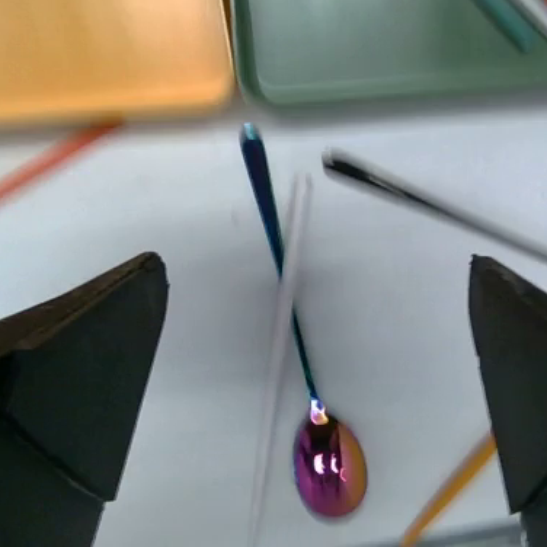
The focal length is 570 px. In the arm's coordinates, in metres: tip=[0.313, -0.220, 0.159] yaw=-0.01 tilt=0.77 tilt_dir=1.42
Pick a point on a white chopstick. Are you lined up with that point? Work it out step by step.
White chopstick: at (298, 208)
Spot straight below the gripper: (289, 201)
Error right in the picture ≈ 0.005 m
Error up in the picture ≈ -0.003 m
Picture right, in the arm's axes = (cos(yaw), sin(yaw)) = (cos(-0.01), sin(-0.01)) = (1.000, -0.010)
Picture up, in the arm's axes = (-sin(yaw), cos(yaw)) = (0.010, 1.000)
Move = error right × picture right + error up × picture up = 0.005 × (1.000, -0.010) + (-0.003) × (0.010, 1.000) = (0.005, -0.003) m
New position = tip + move = (0.313, -0.220) + (0.005, -0.003) = (0.318, -0.223) m
Distance to move = √(0.005² + (-0.003)²) = 0.006 m
Lined up (within 0.02 m)? 0.006 < 0.02, so yes
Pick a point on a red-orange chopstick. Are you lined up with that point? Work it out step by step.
Red-orange chopstick: at (73, 146)
Spot straight below the gripper: (289, 201)
Error right in the picture ≈ -0.104 m
Error up in the picture ≈ 0.029 m
Picture right, in the arm's axes = (cos(yaw), sin(yaw)) = (cos(-0.01), sin(-0.01)) = (1.000, -0.010)
Picture up, in the arm's axes = (-sin(yaw), cos(yaw)) = (0.010, 1.000)
Move = error right × picture right + error up × picture up = -0.104 × (1.000, -0.010) + 0.029 × (0.010, 1.000) = (-0.104, 0.030) m
New position = tip + move = (0.313, -0.220) + (-0.104, 0.030) = (0.209, -0.190) m
Distance to move = √((-0.104)² + 0.030²) = 0.108 m
Lined up (within 0.02 m)? 0.108 ≥ 0.02, so no
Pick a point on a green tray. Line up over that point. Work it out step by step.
Green tray: at (348, 15)
Spot straight below the gripper: (289, 201)
Error right in the picture ≈ 0.030 m
Error up in the picture ≈ 0.092 m
Picture right, in the arm's axes = (cos(yaw), sin(yaw)) = (cos(-0.01), sin(-0.01)) = (1.000, -0.010)
Picture up, in the arm's axes = (-sin(yaw), cos(yaw)) = (0.010, 1.000)
Move = error right × picture right + error up × picture up = 0.030 × (1.000, -0.010) + 0.092 × (0.010, 1.000) = (0.031, 0.092) m
New position = tip + move = (0.313, -0.220) + (0.031, 0.092) = (0.344, -0.128) m
Distance to move = √(0.031² + 0.092²) = 0.097 m
Lined up to begin with (within 0.02 m)? 0.097 ≥ 0.02, so no
